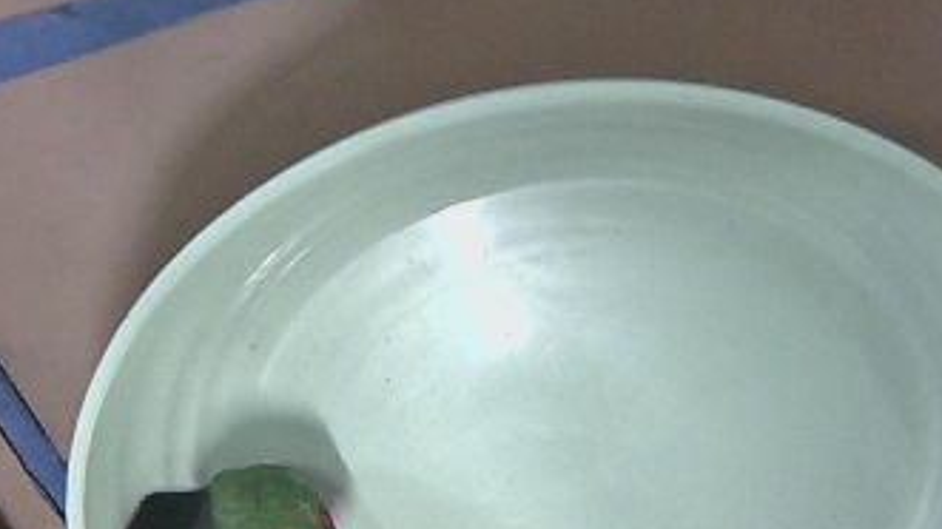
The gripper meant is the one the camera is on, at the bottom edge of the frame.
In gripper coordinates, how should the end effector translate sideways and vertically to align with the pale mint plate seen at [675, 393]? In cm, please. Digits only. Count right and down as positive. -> (1.7, 2.1)
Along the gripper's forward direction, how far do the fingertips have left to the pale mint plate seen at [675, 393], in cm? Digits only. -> 9.7
